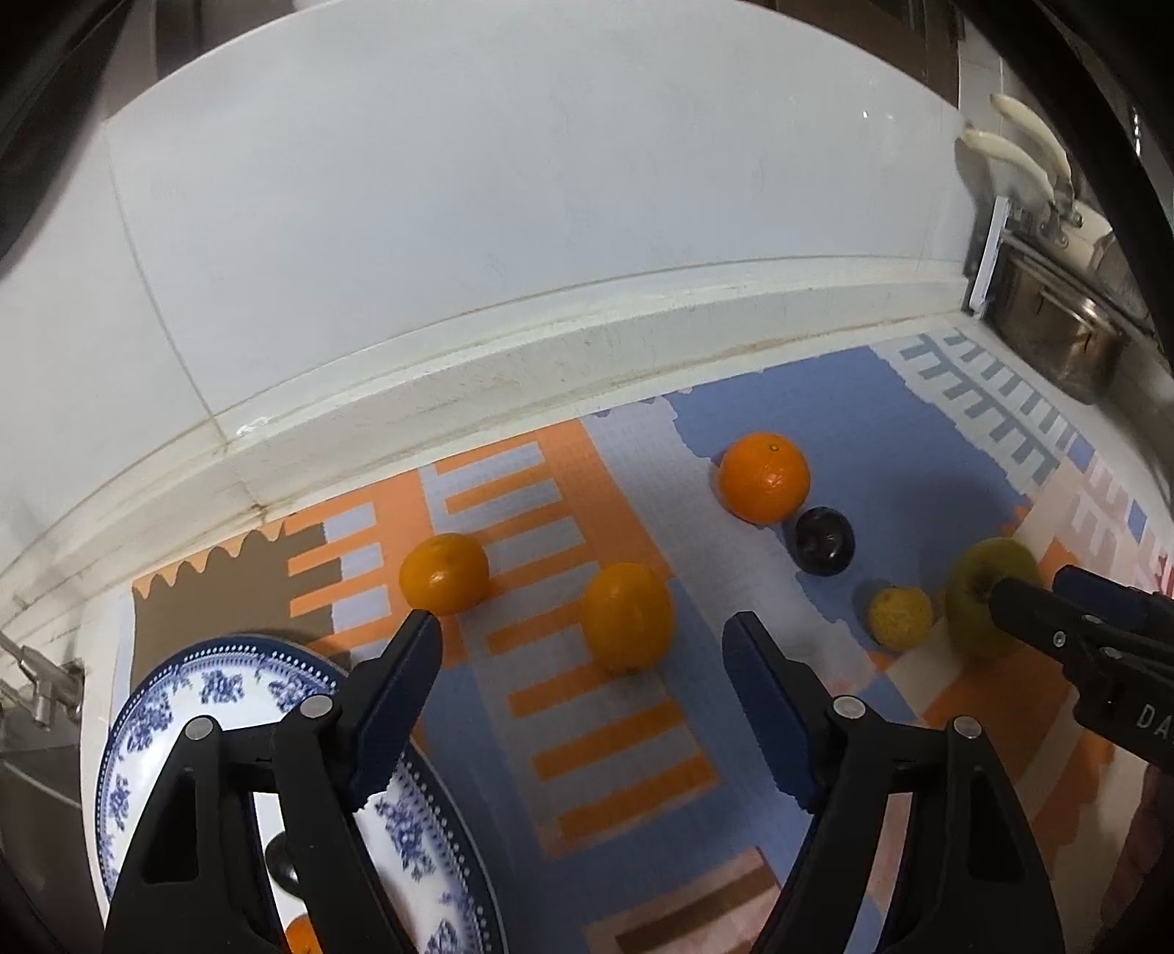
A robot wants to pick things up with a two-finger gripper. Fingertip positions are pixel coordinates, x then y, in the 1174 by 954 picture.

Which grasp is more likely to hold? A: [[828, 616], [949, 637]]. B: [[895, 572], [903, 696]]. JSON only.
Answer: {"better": "B", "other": "blocked"}

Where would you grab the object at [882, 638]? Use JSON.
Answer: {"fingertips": [[854, 583], [923, 672]]}

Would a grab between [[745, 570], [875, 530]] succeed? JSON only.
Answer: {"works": true}

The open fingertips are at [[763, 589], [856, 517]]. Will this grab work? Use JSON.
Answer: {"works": true}

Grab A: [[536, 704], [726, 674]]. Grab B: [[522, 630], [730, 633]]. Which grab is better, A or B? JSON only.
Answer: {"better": "B", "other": "slips"}

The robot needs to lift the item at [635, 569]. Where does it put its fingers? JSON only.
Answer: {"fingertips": [[553, 623], [701, 631]]}

